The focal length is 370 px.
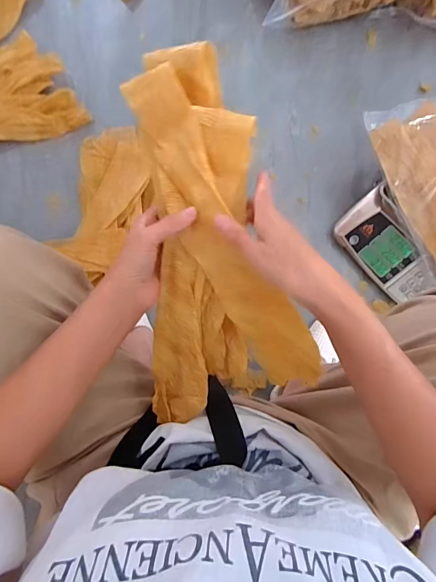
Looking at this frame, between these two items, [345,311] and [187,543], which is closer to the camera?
[187,543]

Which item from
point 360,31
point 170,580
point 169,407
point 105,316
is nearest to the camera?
point 170,580

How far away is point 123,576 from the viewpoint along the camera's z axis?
0.703 feet

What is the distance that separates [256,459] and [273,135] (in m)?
0.683

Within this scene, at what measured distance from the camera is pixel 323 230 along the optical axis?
82.4 cm

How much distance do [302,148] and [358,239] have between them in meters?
0.239

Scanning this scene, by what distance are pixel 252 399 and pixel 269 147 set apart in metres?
0.568

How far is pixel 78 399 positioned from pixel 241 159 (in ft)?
0.917

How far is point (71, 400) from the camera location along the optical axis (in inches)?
13.56

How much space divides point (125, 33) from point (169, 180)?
633 millimetres

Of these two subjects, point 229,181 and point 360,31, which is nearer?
point 229,181

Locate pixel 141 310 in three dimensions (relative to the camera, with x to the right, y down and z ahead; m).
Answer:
(-0.078, 0.020, 0.383)

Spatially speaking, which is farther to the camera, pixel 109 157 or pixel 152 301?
pixel 109 157

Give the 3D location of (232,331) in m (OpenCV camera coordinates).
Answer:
(0.016, 0.045, 0.419)

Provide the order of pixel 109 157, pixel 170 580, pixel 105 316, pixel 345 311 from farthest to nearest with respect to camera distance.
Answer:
pixel 109 157 → pixel 105 316 → pixel 345 311 → pixel 170 580

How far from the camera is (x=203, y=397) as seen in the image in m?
0.403

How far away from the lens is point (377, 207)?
0.762 metres

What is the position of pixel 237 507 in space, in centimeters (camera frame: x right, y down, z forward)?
(1.4, 15.2, 26.3)

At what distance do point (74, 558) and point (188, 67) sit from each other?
1.384 ft

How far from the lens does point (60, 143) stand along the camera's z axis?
0.781 meters

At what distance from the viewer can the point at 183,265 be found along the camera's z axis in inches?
15.10

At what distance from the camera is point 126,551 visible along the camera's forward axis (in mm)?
226

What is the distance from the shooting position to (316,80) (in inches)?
33.35
